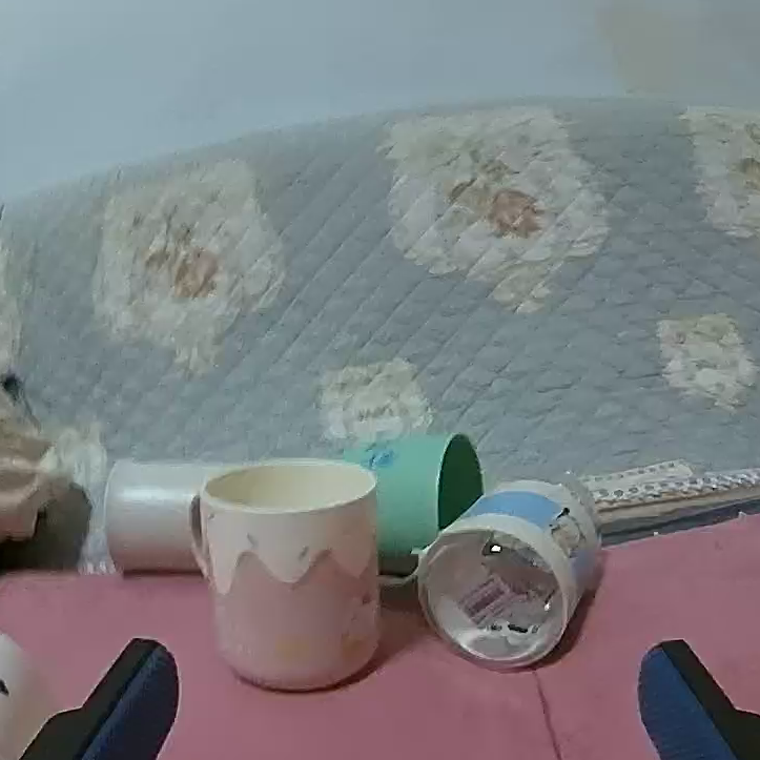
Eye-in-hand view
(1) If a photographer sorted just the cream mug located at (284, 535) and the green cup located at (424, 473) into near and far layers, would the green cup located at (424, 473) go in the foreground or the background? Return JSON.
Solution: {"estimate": "the background"}
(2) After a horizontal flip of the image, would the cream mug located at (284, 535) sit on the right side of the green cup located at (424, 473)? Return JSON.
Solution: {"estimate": "yes"}
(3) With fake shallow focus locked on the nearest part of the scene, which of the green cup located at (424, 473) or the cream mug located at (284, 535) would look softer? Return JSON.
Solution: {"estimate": "the green cup"}
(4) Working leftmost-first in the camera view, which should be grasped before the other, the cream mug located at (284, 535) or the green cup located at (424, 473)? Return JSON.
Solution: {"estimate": "the cream mug"}
